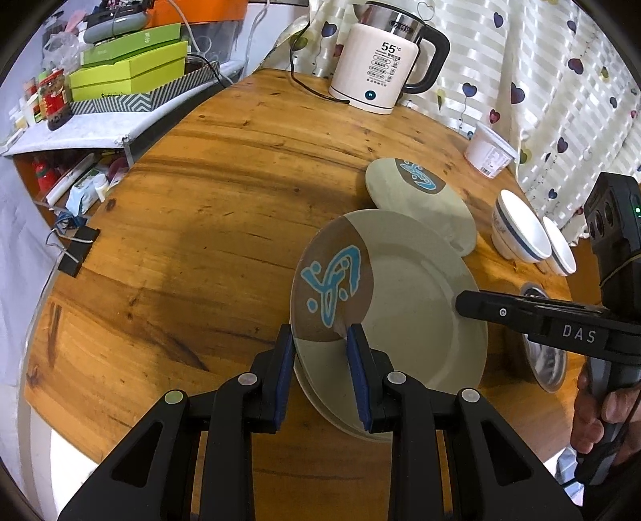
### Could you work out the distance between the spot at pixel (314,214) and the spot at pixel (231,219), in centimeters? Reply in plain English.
The spot at pixel (231,219) lies at a distance from the spot at pixel (314,214) of about 7.4 centimeters.

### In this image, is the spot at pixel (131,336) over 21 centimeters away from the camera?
no

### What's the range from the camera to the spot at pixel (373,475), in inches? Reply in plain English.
Looking through the camera, the spot at pixel (373,475) is about 4.6 inches away.

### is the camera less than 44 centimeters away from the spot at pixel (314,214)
yes

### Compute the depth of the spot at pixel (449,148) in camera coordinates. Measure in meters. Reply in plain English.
Relative to the camera, the spot at pixel (449,148) sits at a depth of 0.426 meters.

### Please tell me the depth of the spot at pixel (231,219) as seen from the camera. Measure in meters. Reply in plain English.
Seen from the camera, the spot at pixel (231,219) lies at a depth of 0.194 meters.

